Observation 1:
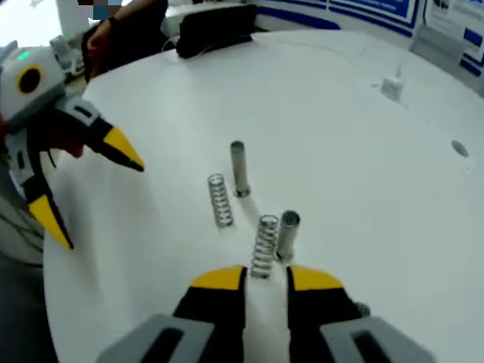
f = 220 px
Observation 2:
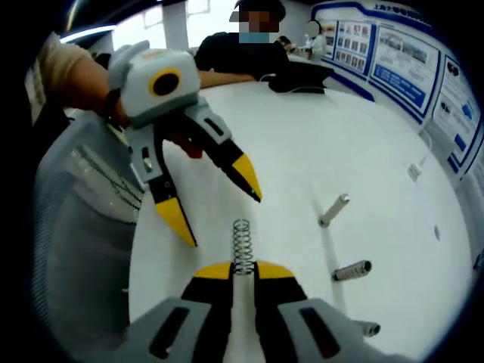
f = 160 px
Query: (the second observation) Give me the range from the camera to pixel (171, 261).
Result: Relative to the camera, pixel (171, 261) sits at a depth of 6.1in.
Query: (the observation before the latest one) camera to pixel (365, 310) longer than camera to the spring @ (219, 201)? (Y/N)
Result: N
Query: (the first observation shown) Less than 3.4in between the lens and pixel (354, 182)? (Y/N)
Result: N
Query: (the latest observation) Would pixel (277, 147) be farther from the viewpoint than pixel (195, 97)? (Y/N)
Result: Y
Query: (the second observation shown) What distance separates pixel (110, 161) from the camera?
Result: Relative to the camera, pixel (110, 161) sits at a depth of 6.9in.
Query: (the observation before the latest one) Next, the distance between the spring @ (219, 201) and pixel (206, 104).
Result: Between the spring @ (219, 201) and pixel (206, 104), the distance is 7.3in.
